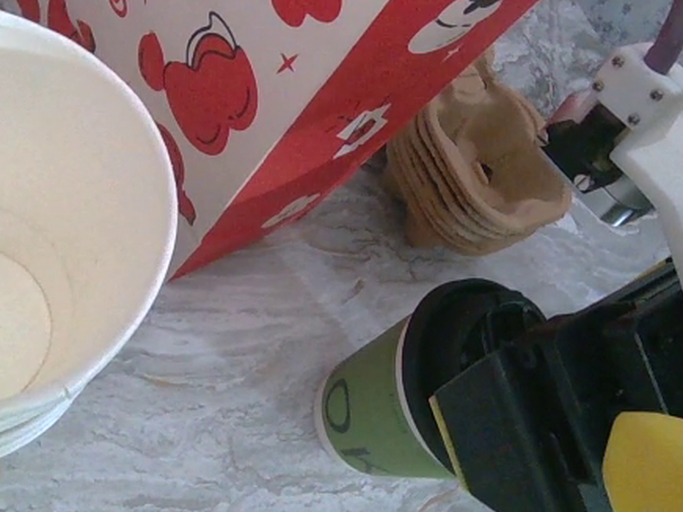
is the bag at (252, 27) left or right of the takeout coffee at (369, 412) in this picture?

left

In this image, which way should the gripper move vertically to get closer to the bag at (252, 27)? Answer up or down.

up

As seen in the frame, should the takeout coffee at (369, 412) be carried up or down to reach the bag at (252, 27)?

up

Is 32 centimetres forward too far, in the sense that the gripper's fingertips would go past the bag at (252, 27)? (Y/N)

Y

